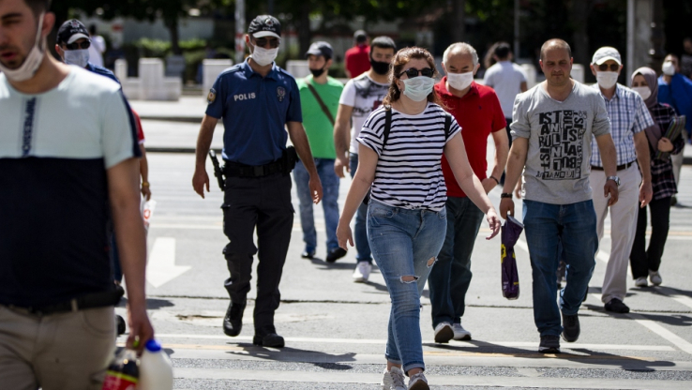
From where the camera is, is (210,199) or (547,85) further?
(210,199)

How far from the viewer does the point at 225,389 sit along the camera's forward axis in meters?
12.3

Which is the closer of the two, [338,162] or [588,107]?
[588,107]

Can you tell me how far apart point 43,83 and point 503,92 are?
21.7 m

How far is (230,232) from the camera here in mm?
14681

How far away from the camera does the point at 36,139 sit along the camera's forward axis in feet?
22.6

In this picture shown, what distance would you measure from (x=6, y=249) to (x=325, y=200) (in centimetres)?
1473

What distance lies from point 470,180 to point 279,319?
4.41 m

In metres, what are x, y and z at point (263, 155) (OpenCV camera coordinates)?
(-0.54, -0.26, 14.60)

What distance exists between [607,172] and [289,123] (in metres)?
2.15

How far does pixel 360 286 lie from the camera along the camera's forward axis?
18.9 meters

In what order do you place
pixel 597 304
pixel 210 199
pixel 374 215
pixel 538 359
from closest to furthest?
pixel 374 215 < pixel 538 359 < pixel 597 304 < pixel 210 199

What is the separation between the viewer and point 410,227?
1186 centimetres

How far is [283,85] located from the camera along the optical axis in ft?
48.6

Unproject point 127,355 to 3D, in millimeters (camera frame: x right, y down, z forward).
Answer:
(-677, 497, 6918)

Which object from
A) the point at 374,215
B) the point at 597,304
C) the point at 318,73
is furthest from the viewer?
the point at 318,73

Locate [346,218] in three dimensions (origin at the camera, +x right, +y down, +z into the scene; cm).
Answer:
(0, 12, 1169)

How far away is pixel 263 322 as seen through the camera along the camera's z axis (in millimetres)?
14557

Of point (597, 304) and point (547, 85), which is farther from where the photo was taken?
point (597, 304)

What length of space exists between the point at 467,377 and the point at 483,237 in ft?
36.2

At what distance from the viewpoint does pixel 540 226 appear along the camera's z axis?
14.3 metres

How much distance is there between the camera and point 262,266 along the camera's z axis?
14772 mm

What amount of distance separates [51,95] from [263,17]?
806 cm
